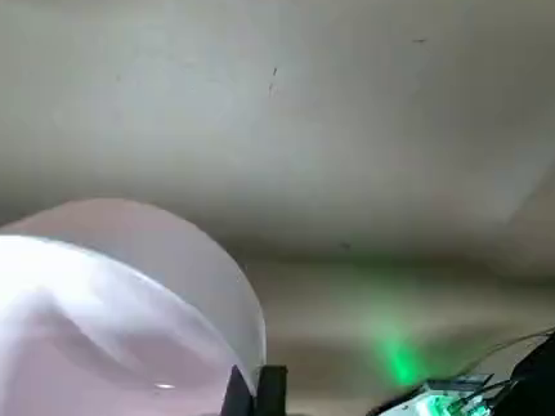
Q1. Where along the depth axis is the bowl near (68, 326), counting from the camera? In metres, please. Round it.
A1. around 0.20 metres

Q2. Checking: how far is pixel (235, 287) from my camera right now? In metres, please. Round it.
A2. around 0.16 metres

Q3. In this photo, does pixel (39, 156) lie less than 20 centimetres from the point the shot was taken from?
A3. no

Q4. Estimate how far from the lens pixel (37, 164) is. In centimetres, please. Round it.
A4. around 33 centimetres

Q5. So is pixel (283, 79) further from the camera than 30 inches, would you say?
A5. no

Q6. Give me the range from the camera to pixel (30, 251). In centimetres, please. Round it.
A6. around 17 centimetres

